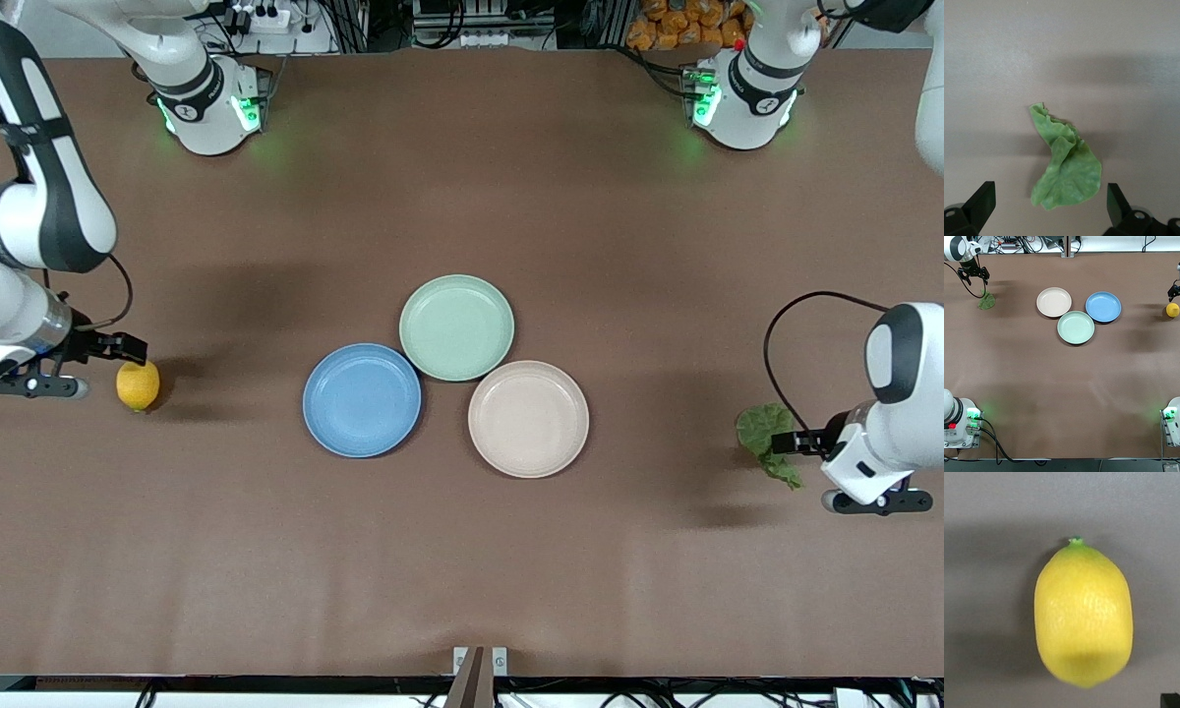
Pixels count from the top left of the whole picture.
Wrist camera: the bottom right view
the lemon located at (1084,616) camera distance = 0.210 m
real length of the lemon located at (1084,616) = 0.089 m
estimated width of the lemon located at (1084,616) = 0.059 m
